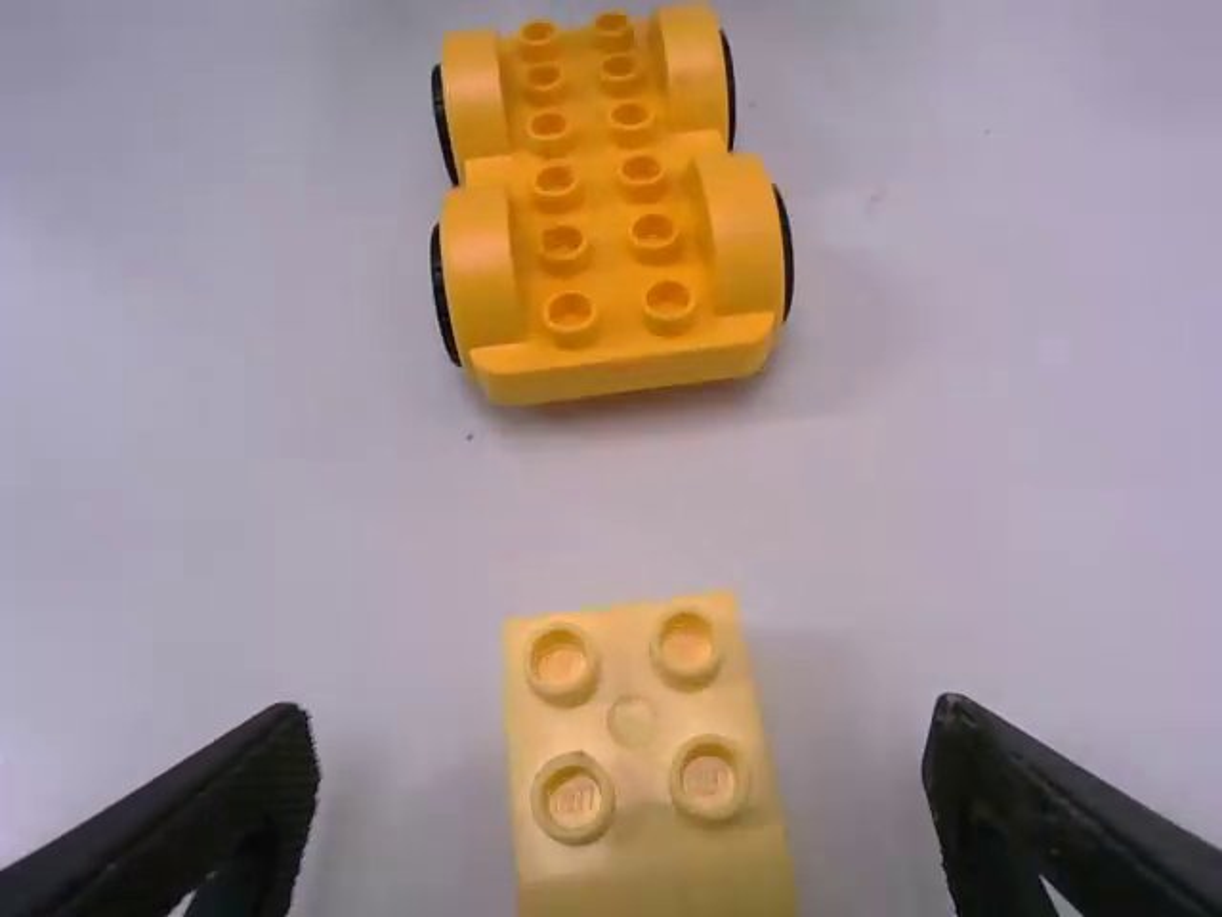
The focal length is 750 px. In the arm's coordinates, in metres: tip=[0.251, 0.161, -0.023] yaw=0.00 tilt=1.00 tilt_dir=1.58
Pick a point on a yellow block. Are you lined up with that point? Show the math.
Yellow block: at (642, 784)
Where the gripper would land if it went straight down: (618, 742)
Gap right in the picture: about 0.003 m
Gap up in the picture: about -0.005 m
Picture right, in the arm's axes = (cos(yaw), sin(yaw)) = (cos(0.00), sin(0.00)) = (1.000, 0.000)
Picture up, in the arm's axes = (-sin(yaw), cos(yaw)) = (0.000, 1.000)
Move = gap right * picture right + gap up * picture up = 0.003 * (1.000, 0.000) + (-0.005) * (0.000, 1.000) = (0.003, -0.005) m
Target = tip + move = (0.251, 0.161) + (0.003, -0.005) = (0.254, 0.156) m
Distance to move = sqrt(0.003^2 + (-0.005)^2) = 0.006 m
Lined up (within 0.02 m)? 0.006 < 0.02, so yes
